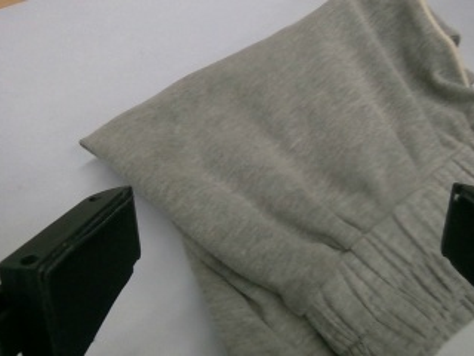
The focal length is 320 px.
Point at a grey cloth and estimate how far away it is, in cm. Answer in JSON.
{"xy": [298, 152], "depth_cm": 17.3}
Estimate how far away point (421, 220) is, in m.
0.146
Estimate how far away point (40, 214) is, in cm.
16.9
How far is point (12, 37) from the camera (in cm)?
22.8
